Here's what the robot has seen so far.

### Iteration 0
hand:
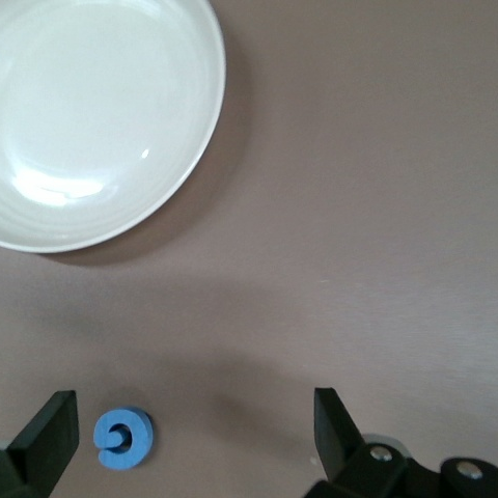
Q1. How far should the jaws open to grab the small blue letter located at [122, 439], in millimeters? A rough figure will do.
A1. 34


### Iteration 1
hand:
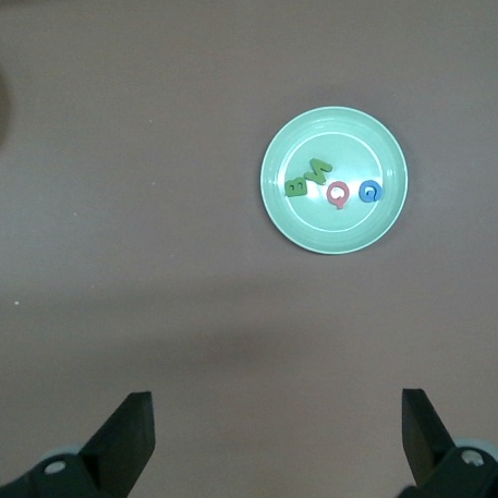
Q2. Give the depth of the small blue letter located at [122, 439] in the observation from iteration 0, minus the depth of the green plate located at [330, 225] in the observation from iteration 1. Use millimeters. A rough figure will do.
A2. -365

